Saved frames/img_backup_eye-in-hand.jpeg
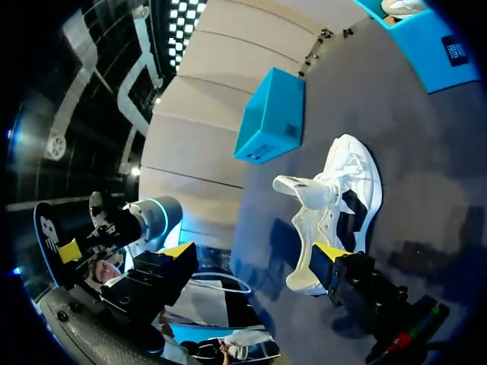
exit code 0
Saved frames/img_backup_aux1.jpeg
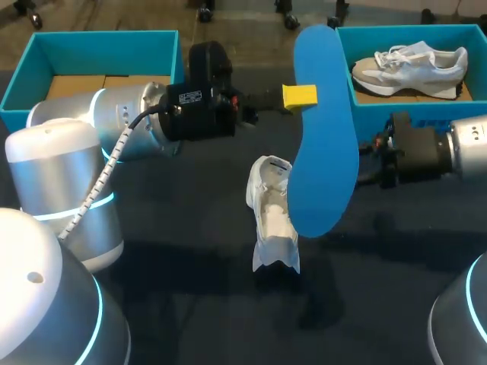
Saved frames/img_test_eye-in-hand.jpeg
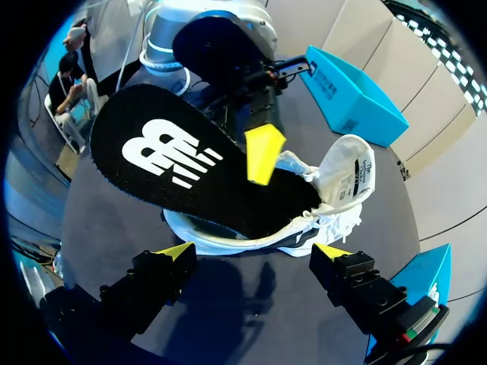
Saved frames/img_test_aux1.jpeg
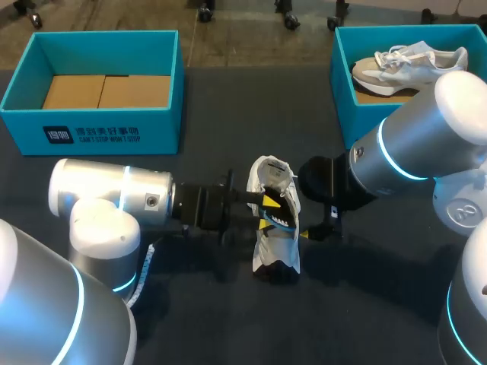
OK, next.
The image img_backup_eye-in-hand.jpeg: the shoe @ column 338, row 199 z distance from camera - 20.0cm
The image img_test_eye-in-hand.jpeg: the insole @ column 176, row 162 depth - 7.1cm
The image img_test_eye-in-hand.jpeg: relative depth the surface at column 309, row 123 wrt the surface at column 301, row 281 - 15.8cm
